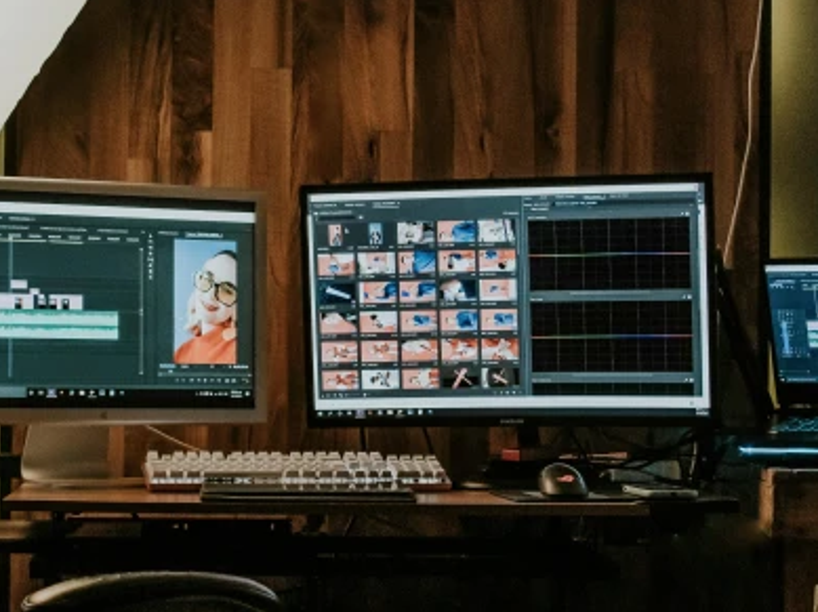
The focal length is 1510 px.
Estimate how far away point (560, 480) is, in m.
2.400
